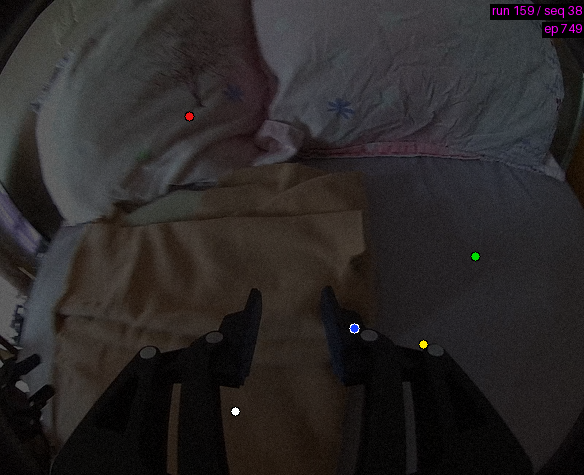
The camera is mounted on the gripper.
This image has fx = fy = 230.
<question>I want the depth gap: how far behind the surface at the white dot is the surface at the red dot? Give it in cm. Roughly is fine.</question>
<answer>11</answer>
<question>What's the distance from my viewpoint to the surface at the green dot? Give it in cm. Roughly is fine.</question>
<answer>12</answer>
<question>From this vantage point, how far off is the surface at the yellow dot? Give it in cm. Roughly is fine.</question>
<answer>9</answer>
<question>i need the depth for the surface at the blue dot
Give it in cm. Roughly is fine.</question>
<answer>8</answer>
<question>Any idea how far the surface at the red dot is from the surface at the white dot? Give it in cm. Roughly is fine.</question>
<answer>26</answer>
